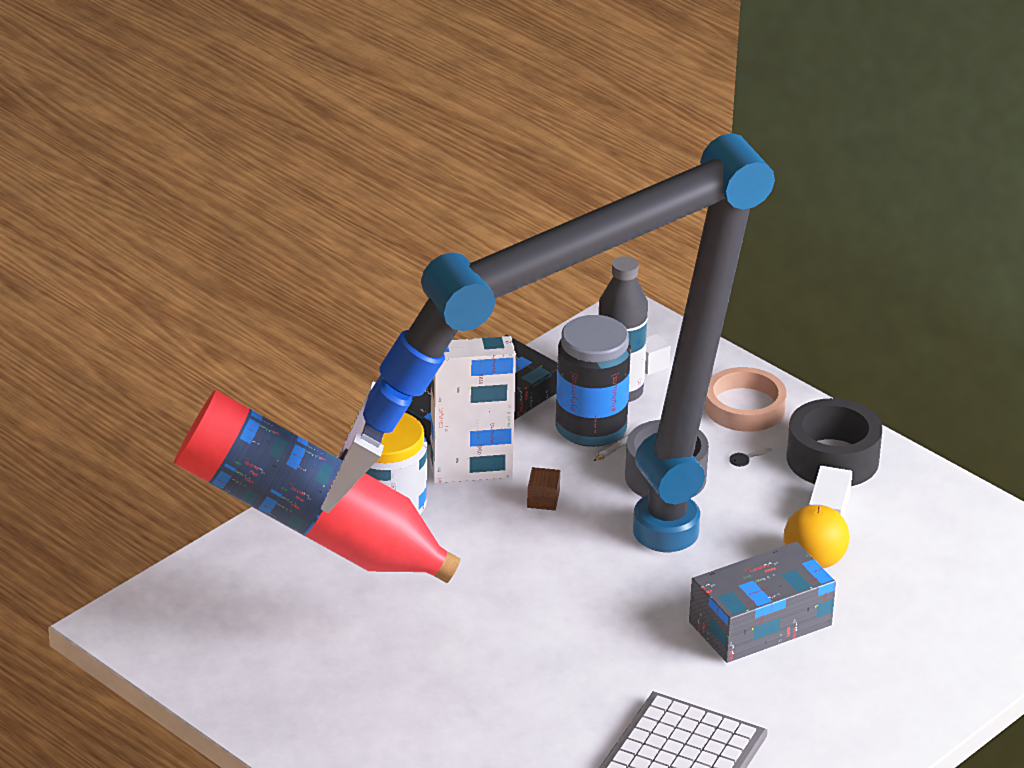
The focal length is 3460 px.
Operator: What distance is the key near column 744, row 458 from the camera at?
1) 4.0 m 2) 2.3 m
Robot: 1) 4.0 m
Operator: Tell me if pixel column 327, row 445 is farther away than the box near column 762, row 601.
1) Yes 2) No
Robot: 1) Yes
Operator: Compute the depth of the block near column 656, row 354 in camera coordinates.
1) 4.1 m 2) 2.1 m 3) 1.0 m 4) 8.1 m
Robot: 1) 4.1 m
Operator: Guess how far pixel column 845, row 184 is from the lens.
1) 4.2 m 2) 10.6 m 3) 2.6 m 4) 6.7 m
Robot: 1) 4.2 m
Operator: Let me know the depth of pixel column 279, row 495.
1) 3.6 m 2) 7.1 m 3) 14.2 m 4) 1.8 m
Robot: 1) 3.6 m
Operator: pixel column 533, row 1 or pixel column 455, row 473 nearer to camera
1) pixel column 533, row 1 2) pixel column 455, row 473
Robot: 2) pixel column 455, row 473
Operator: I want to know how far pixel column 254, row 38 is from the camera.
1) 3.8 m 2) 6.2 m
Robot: 2) 6.2 m
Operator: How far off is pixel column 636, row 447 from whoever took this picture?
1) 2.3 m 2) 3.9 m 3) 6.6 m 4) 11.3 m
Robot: 2) 3.9 m
